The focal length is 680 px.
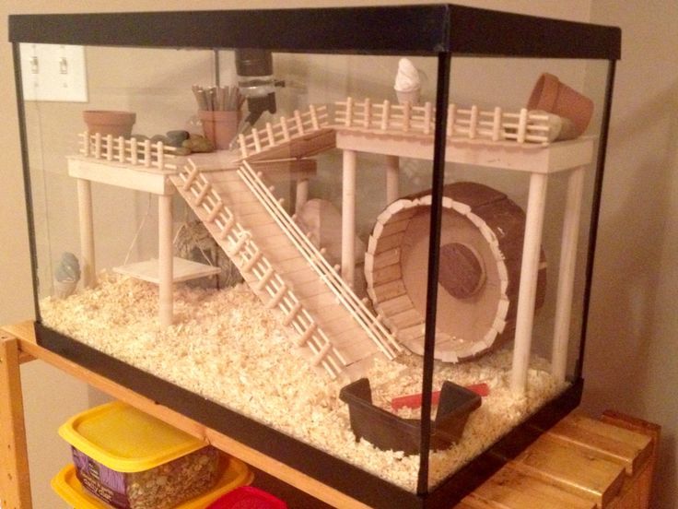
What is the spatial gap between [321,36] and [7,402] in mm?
893

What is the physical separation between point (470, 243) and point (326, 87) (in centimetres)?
26

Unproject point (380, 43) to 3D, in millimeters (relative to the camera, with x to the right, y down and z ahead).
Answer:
(39, -198, 635)

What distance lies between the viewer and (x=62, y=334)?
112 cm

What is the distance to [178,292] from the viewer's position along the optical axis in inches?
43.5

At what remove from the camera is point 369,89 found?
79 cm

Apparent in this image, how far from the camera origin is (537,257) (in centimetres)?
82

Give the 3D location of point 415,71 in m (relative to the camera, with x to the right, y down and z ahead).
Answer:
(0.08, -0.19, 0.69)

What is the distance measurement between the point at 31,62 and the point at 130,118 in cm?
18

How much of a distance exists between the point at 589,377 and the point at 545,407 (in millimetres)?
272

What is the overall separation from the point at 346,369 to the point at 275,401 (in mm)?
98

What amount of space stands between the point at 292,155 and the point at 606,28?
43 cm

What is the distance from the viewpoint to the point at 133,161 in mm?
1056

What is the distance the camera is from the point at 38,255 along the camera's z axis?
120 centimetres

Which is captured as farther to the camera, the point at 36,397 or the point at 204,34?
the point at 36,397

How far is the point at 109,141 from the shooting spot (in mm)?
1094

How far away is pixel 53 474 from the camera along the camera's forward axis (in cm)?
151

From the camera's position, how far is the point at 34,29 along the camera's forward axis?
1.04 meters

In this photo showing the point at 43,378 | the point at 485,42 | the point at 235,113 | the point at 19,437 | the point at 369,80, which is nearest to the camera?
the point at 485,42

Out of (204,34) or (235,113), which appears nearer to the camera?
(204,34)

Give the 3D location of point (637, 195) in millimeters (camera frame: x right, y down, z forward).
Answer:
(458, -91, 1041)

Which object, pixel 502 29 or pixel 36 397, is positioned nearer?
pixel 502 29

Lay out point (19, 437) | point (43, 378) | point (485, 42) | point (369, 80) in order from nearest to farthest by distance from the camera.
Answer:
point (485, 42) → point (369, 80) → point (19, 437) → point (43, 378)
